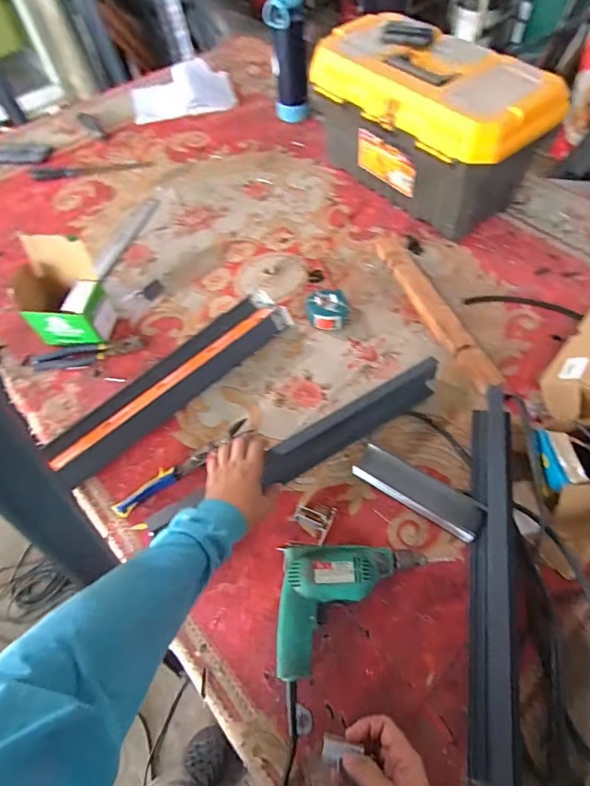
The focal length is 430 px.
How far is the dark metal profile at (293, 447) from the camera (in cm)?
69.7
